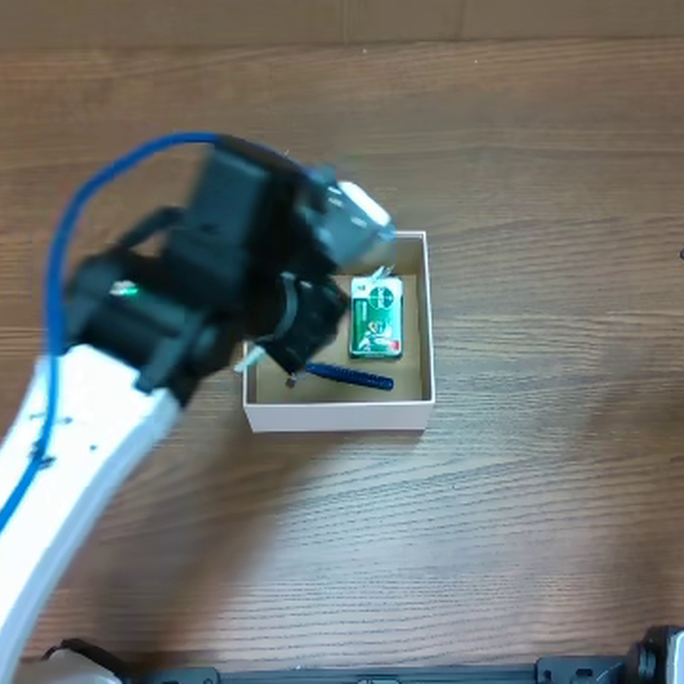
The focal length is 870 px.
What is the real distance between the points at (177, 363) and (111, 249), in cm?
7.4
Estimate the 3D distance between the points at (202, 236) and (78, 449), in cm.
14.0
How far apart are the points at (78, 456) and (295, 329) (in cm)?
22.3
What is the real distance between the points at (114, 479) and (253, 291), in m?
0.148
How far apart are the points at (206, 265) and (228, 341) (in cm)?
4.8
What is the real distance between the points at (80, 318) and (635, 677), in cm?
54.2
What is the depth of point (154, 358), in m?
0.429
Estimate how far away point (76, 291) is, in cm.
44.1
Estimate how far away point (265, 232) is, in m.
0.505
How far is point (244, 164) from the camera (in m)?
0.475
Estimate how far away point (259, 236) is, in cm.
50.4
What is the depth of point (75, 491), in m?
0.412
